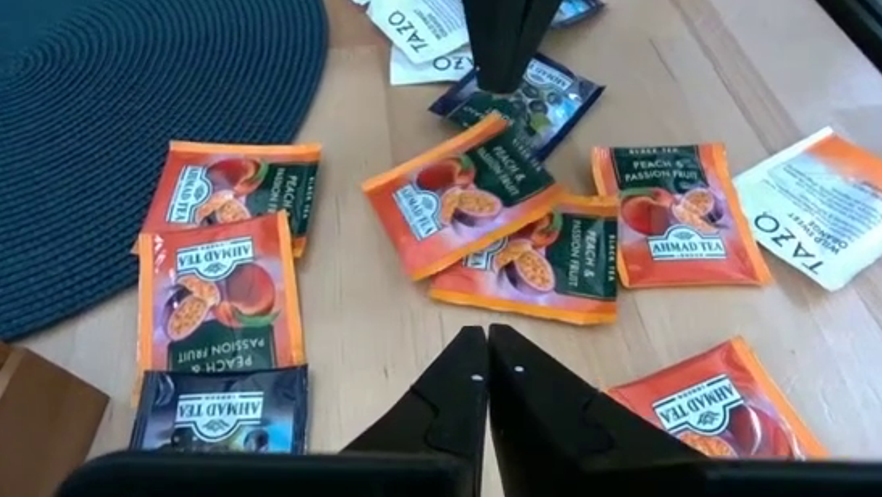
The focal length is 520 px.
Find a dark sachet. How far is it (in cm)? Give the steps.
Location: (234, 410)
Endpoints: (137, 409), (307, 409)
Size in pixels = 307 - 137 = 170 px
Actual size ~ 6.4 cm
Distance = focal length * actual size / size in pixels = 520 * 6.4 / 170 = 19.6 cm
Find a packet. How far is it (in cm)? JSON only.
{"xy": [686, 236], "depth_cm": 22.8}
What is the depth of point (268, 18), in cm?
32.4
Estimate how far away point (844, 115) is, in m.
0.27
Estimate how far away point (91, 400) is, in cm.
19.1
